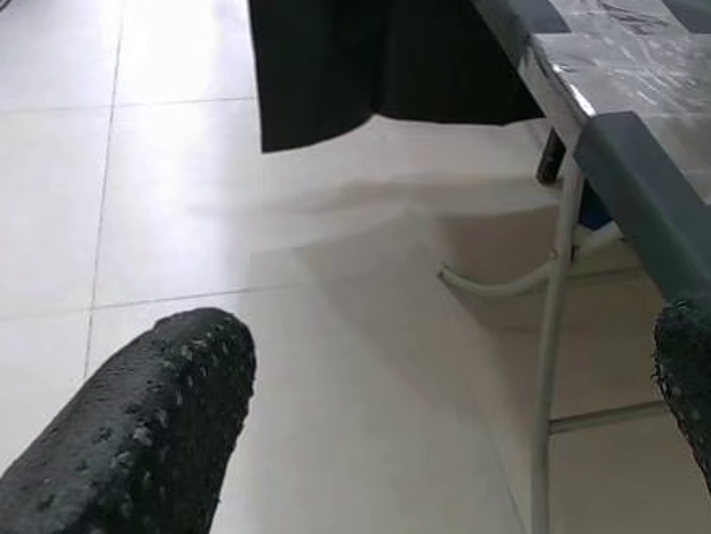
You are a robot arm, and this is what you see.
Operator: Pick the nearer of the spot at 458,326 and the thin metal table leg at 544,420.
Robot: I'd say the thin metal table leg at 544,420.
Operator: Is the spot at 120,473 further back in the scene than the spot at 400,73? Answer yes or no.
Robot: no
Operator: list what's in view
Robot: A table with metal legs, a hanging black sheet, a pale tiled floor and two dark textured gripper fingers.
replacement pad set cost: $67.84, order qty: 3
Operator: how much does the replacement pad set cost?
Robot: $67.84
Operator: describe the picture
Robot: An open gripper with dark, bumpy fingers is over a light tiled floor, beside a table with grey edging and a black sheet hanging behind it.
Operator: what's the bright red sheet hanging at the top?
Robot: It's black, not red.
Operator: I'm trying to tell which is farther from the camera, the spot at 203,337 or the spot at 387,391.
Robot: I think the spot at 387,391.
